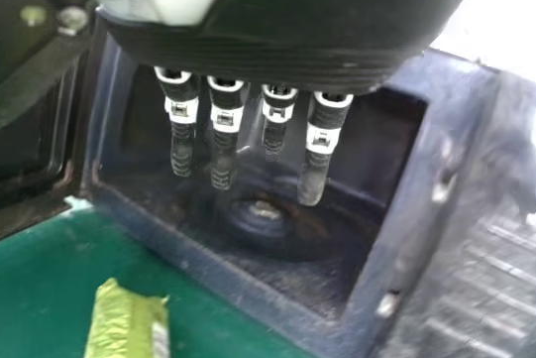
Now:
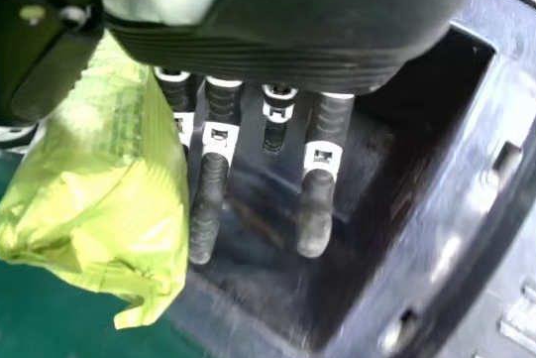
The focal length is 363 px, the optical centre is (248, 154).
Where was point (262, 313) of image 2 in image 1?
[300, 298]
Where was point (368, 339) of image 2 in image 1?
[368, 309]
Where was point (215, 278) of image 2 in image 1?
[267, 276]
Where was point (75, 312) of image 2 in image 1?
[177, 314]
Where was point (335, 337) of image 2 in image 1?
[347, 309]
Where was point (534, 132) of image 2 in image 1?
[461, 161]
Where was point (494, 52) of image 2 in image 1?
[429, 102]
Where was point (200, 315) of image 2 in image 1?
[260, 303]
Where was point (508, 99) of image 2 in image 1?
[442, 137]
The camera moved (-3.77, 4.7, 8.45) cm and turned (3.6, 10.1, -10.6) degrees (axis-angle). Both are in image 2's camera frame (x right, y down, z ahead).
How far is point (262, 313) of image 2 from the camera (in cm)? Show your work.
In image 1: (300, 298)
Lens distortion: too large to triangulate
Depth by eye ≈ 19.1 cm
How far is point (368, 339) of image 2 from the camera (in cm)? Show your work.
In image 1: (368, 309)
Lens distortion: too large to triangulate
Depth by eye ≈ 15.7 cm
